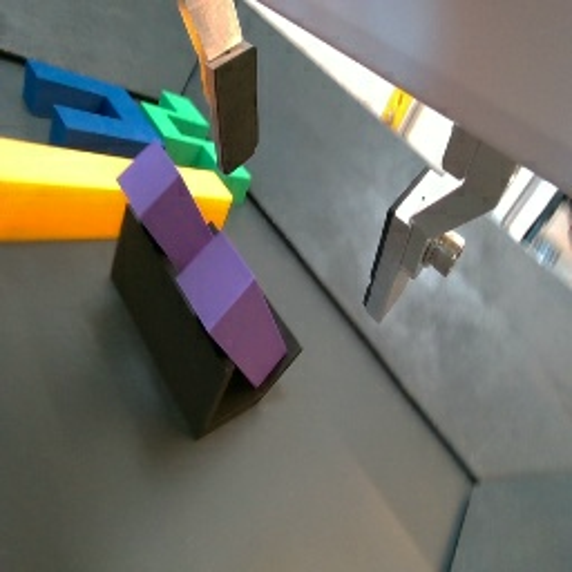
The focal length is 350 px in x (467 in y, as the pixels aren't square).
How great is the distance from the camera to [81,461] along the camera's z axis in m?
0.17

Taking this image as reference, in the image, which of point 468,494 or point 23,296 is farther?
point 468,494

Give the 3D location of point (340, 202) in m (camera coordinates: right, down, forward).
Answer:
(0.080, -0.084, 0.454)

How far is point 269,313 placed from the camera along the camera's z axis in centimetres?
20.1

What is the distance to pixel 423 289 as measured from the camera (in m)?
0.40

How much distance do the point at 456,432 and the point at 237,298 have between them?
0.935ft

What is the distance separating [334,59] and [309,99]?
0.10 metres

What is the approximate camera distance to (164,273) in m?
0.22

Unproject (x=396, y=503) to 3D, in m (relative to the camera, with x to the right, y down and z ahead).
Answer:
(0.090, 0.123, 0.265)

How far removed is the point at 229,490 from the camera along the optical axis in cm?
20.4

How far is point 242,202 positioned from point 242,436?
279 mm

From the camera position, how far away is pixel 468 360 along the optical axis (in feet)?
1.21

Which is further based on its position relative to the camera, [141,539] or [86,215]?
[86,215]

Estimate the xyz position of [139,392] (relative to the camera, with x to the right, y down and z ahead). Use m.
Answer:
(-0.085, 0.048, 0.213)

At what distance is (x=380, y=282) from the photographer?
128 mm

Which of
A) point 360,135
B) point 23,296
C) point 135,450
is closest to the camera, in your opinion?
point 135,450

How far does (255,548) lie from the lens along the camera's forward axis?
190mm

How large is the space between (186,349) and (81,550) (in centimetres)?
8.8

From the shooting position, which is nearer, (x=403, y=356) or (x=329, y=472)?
(x=329, y=472)

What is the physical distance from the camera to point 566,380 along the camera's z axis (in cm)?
35.0

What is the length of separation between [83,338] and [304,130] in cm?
38.1

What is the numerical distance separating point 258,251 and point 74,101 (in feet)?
0.73

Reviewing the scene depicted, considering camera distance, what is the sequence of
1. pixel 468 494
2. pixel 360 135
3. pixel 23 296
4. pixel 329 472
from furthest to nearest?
pixel 360 135 > pixel 468 494 > pixel 329 472 > pixel 23 296
